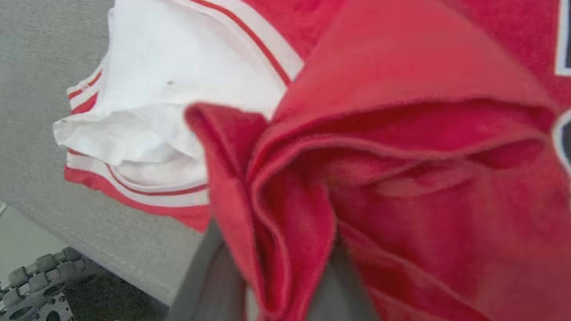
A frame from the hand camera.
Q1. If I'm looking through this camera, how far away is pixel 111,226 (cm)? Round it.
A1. 25 centimetres

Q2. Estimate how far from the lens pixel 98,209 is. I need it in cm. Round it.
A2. 25 centimetres

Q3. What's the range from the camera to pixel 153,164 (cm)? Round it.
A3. 20 centimetres

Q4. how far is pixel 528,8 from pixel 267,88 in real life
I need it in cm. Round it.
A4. 10 centimetres

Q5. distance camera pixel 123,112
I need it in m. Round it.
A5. 0.20 metres

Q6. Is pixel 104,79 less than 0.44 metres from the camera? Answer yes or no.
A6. yes

